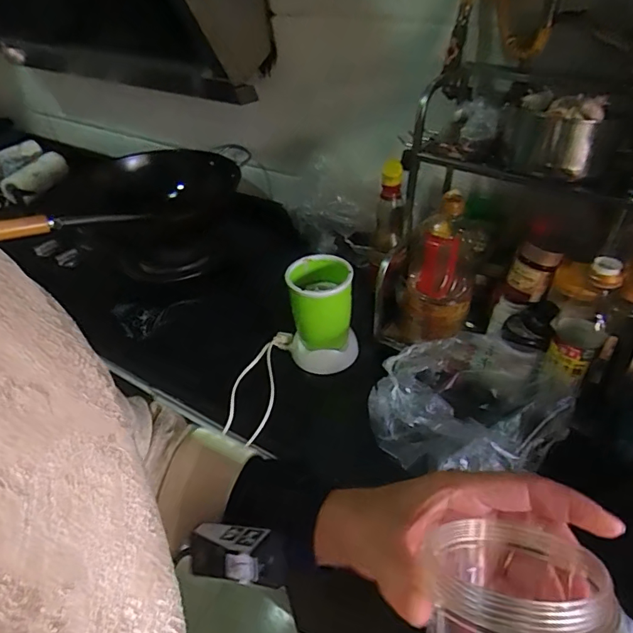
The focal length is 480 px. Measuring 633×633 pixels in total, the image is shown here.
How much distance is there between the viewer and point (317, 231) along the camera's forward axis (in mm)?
924

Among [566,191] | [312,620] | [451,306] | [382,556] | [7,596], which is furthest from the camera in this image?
[312,620]

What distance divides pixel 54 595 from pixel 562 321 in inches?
25.09

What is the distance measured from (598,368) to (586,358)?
0.07m

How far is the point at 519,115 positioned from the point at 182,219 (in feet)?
2.27

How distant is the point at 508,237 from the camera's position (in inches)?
30.46

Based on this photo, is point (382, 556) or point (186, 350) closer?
point (382, 556)

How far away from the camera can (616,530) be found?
0.779ft

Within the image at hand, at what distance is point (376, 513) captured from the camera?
0.28 meters

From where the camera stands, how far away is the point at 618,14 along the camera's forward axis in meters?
0.61

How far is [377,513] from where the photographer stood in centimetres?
28.3

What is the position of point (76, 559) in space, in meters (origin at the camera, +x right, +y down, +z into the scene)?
(-0.106, 0.107, 0.212)

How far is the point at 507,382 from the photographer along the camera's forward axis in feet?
2.17

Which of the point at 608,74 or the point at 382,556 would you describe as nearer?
the point at 382,556

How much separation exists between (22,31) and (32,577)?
4.022ft

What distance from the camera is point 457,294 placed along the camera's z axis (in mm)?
723

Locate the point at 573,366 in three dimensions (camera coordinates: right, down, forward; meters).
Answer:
(0.334, 0.065, 0.626)

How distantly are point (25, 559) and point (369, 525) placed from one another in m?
0.17

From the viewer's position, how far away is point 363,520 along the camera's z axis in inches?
11.21

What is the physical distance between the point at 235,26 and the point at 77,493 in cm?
82.0

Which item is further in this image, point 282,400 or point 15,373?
point 282,400

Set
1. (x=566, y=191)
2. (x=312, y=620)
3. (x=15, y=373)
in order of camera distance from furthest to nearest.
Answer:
(x=312, y=620) → (x=566, y=191) → (x=15, y=373)

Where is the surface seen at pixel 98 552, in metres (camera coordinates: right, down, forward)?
(-0.100, 0.108, 0.220)
